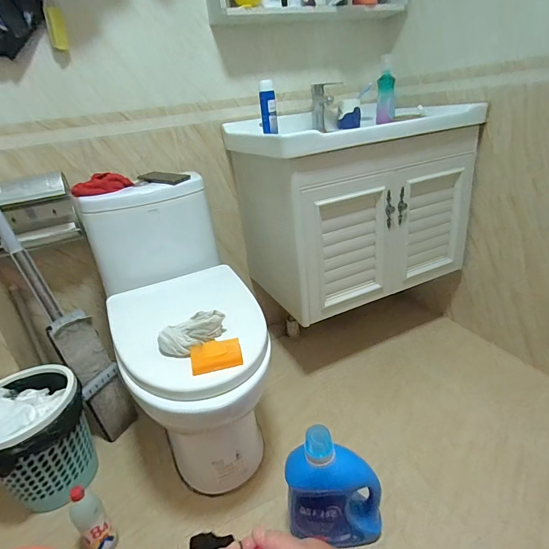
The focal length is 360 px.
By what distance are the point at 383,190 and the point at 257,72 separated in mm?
563

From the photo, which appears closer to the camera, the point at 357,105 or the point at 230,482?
the point at 230,482

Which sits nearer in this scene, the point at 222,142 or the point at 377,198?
the point at 377,198

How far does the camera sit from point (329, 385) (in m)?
1.16

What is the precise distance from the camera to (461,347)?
4.155 ft

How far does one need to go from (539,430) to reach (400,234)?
0.64m

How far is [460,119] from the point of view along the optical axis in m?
1.01

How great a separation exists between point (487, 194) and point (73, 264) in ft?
4.27

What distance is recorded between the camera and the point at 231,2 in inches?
39.97

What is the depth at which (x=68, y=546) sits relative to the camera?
0.80m

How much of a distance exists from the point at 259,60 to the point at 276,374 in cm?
101.4

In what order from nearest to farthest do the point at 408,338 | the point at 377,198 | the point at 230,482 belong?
the point at 230,482 < the point at 377,198 < the point at 408,338

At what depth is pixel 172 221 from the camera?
1017mm

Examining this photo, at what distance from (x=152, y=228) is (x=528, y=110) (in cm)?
105.5

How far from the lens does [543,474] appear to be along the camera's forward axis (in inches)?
33.77

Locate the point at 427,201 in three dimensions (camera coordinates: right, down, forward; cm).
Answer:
(45.5, -21.8, 107.1)

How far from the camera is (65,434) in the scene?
2.853ft

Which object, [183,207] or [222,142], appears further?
[222,142]

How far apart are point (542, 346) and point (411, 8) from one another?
114.4 centimetres

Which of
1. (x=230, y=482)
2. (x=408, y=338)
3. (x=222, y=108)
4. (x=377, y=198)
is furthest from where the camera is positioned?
(x=408, y=338)

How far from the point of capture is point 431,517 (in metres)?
0.80

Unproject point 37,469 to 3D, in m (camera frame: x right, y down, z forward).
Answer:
(-0.551, 0.452, 0.836)

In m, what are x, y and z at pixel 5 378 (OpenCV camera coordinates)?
(-0.715, 0.277, 0.957)
